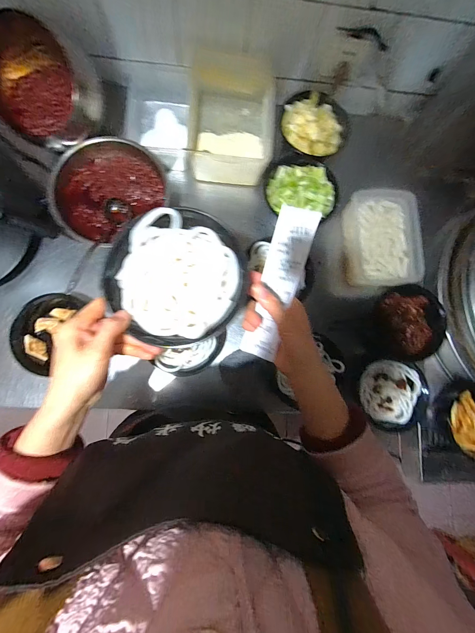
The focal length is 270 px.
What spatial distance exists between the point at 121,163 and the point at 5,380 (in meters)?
0.55

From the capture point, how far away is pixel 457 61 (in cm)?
62.3

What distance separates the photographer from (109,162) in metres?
0.62

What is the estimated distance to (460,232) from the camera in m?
0.72

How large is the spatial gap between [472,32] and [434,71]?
0.08 metres

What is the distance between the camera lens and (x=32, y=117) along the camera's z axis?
23.97 inches

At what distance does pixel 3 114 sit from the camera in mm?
568

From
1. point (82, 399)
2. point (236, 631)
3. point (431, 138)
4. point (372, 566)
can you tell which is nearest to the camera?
point (236, 631)

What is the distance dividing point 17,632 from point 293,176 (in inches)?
28.03

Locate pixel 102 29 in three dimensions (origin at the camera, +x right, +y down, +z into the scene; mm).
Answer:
(-298, -635, 599)

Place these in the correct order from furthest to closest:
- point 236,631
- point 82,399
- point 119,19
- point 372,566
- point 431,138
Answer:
1. point 431,138
2. point 119,19
3. point 82,399
4. point 372,566
5. point 236,631

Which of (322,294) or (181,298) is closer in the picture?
(181,298)

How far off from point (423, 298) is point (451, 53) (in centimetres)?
56.5

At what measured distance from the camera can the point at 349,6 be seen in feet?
1.82

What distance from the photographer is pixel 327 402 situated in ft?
1.16

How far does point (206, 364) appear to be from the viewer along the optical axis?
602mm

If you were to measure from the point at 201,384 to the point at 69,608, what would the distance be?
492 millimetres

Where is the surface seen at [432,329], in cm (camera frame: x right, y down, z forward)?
(43.5, 3.0, 60.6)

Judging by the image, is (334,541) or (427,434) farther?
(427,434)

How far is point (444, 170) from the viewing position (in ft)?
2.52

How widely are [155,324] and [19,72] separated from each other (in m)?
0.66

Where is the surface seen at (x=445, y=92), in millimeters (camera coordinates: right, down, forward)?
(516, -554, 670)
